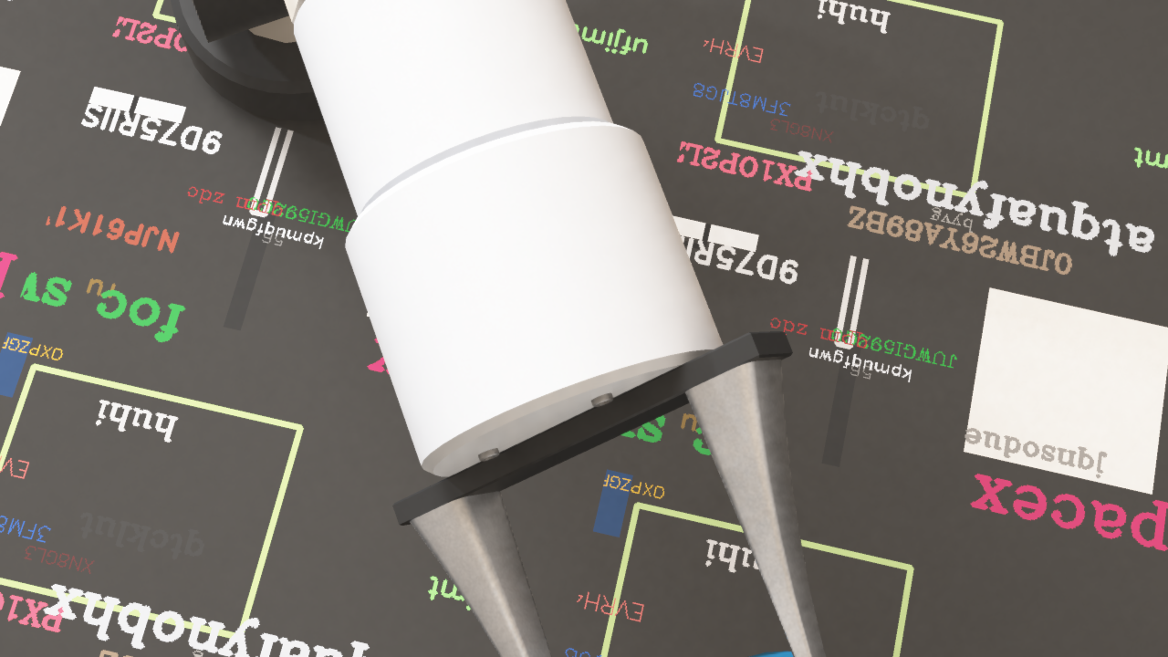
Is the spot at (x=479, y=311) nearer to the point the photo was taken from than the spot at (x=961, y=101)? Yes or no? -> yes
Can you tell if the spot at (x=296, y=26) is closer to the camera than the spot at (x=319, y=113)? Yes or no? -> yes
How far away does the spot at (x=719, y=310) sit from the point where this was shot? (in inches) Round it. -> around 30 inches
How far does the spot at (x=319, y=113) sit from the spot at (x=196, y=276)? (in inches) Round it. -> around 4 inches
